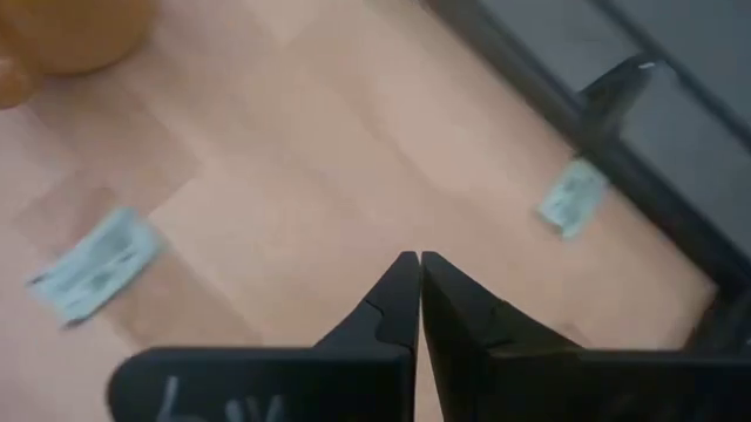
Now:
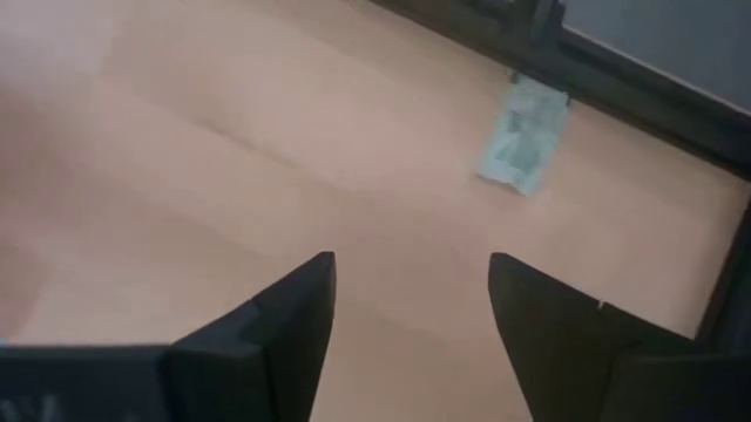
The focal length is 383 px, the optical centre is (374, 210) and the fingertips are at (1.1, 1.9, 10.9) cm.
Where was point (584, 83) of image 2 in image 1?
[628, 179]
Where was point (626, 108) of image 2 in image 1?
[647, 202]
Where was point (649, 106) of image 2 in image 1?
[662, 206]
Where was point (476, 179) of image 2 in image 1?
[535, 215]
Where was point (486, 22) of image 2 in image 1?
[572, 114]
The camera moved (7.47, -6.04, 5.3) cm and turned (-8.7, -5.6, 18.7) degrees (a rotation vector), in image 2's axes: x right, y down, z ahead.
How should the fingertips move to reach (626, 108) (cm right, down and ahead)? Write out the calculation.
In image 1: (647, 202)
Lens distortion: small
Corrected for the turn = (647, 202) rotated by (8.7, 5.6, -18.7) degrees = (689, 36)
Disparity in y = 36 - 108 = -72 px
Pixels from centre = 36 - 210 = -174 px
Depth = (focal length * move down - pixels from centre * move ahead) / disparity = (383 * (-6.04) - (-174) * 5.3) / (-72) = (-2313.32 - (-922.2)) / (-72) = -1391.12 / (-72) = 19.3 cm
Right of the camera = (x - centre x) * depth / focal length = (626 - 374) * 19.3 / 383 = 12.7 cm
Down from the camera = (y - centre y) * depth / focal length = (108 - 210) * 19.3 / 383 = -5.1 cm
From the fingertips = (right, down, depth) - fingertips = (12.7, -5.1, 19.3) - (1.1, 1.9, 10.9) = (11.6, -7.0, 8.4) cm
Between the fingers? no
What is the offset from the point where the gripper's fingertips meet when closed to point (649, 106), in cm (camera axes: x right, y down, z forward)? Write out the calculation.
In image 1: (662, 206)
Lens distortion: small
Corrected for the turn = (662, 206) rotated by (8.7, 5.6, -18.7) degrees = (707, 35)
Disparity in y = 35 - 106 = -71 px
Pixels from centre = 35 - 210 = -175 px
Depth = (focal length * move down - pixels from centre * move ahead) / disparity = (383 * (-6.04) - (-175) * 5.3) / (-71) = (-2313.32 - (-927.5)) / (-71) = -1385.82 / (-71) = 19.5 cm
Right of the camera: about 14.2 cm
Down from the camera: about -5.4 cm
From the fingertips = (right, down, depth) - fingertips = (14.2, -5.4, 19.5) - (1.1, 1.9, 10.9) = (13.1, -7.3, 8.6) cm
Between the fingers? no
